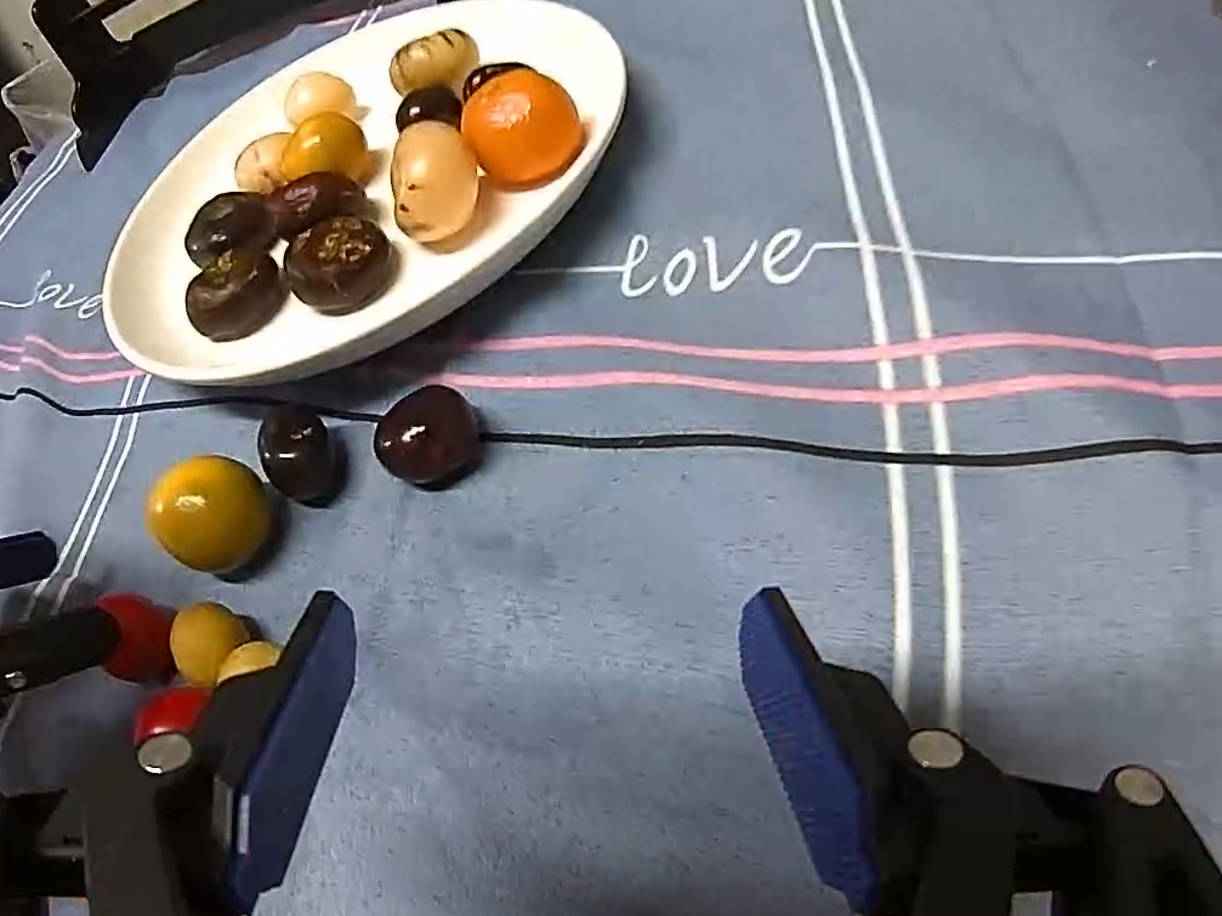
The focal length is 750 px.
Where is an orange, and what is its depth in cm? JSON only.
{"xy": [517, 123], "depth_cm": 26.4}
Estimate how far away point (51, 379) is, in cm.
33.0
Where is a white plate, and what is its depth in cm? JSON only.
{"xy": [147, 276], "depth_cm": 32.1}
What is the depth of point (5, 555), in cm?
21.6
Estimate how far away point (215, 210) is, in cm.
31.0
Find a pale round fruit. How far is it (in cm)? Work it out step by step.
Pixel: (437, 177)
Edges: (391, 184), (478, 178)
Size in pixels = sqrt((478 - 391)^2 + (184 - 178)^2) = 87 px
Real size: about 3.2 cm
Depth = focal length * real size / size in pixels = 750 * 3.2 / 87 = 27.6 cm
